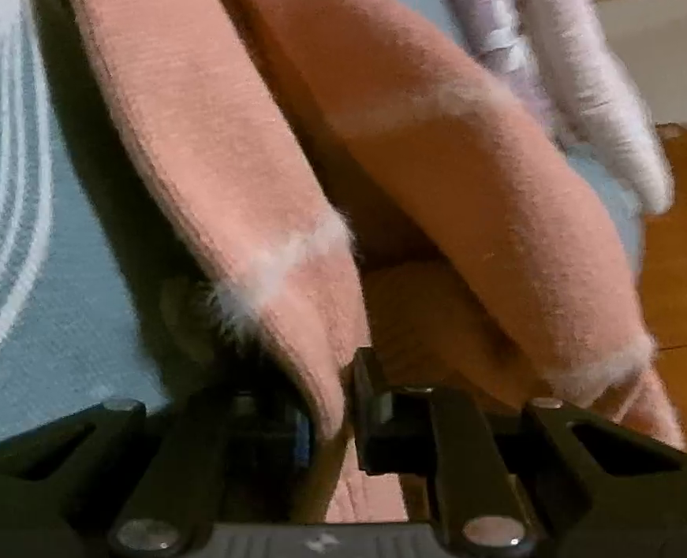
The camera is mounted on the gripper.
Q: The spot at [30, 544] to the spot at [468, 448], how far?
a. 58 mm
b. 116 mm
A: a
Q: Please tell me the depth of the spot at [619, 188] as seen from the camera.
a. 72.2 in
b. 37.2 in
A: b
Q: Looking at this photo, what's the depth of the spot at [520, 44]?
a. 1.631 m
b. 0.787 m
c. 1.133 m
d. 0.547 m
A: b
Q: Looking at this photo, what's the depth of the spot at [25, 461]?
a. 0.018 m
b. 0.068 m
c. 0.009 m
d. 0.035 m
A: b
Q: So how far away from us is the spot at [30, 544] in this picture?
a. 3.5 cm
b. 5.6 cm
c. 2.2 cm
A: b
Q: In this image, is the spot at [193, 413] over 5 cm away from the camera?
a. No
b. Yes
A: b
